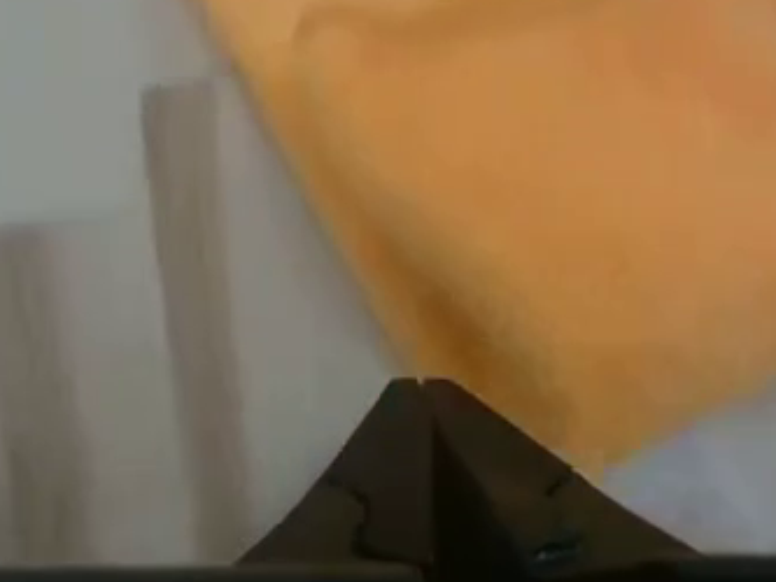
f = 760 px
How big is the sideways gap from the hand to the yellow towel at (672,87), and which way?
Right: 51 millimeters.
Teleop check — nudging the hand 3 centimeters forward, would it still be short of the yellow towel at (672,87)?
Yes.
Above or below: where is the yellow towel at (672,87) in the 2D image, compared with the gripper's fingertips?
Above.
